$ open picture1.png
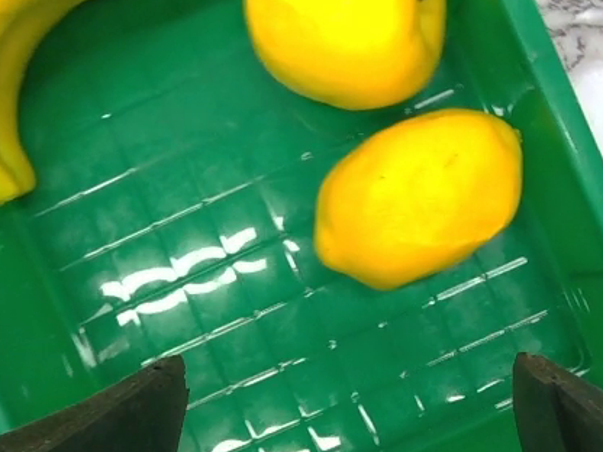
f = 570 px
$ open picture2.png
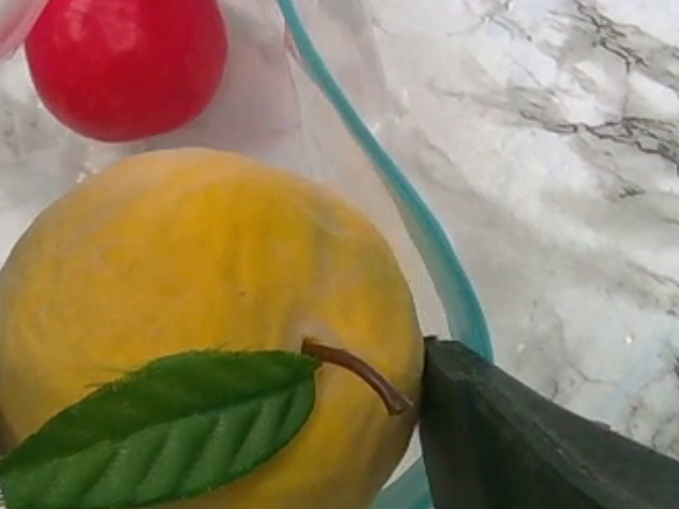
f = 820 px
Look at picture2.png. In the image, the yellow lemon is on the left.
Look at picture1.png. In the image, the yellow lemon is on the right.
